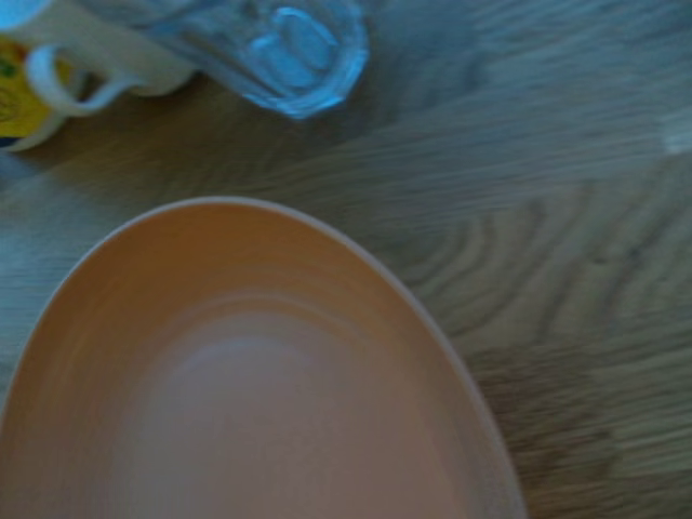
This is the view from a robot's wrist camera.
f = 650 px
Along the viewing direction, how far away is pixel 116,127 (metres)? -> 0.341 m
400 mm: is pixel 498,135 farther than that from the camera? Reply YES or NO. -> NO
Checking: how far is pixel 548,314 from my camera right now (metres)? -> 0.221 m
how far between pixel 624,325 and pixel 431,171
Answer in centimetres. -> 9.0 cm
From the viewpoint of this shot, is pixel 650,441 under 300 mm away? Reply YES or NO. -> YES
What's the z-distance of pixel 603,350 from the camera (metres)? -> 0.211 m
